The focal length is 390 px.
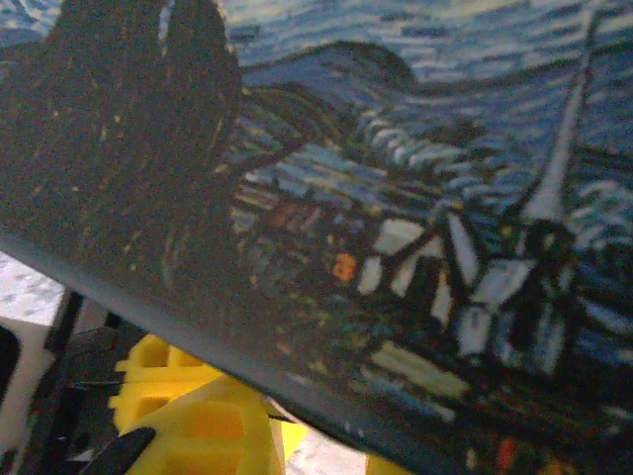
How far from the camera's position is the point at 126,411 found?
0.110m

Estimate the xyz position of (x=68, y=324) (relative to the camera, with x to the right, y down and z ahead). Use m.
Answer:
(-0.088, 0.031, 0.135)

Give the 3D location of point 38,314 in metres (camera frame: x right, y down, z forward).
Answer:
(-0.419, 0.115, 0.571)

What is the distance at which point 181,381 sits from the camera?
114 mm

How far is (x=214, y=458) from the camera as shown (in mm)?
58

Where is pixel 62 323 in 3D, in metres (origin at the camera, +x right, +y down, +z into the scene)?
(-0.090, 0.030, 0.135)

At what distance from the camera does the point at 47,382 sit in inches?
4.69

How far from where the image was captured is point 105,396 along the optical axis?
0.383 feet

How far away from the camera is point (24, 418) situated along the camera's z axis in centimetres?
11.3

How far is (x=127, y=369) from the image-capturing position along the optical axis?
117 mm

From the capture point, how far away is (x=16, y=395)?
11.4cm

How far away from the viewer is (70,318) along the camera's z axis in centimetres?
13.6
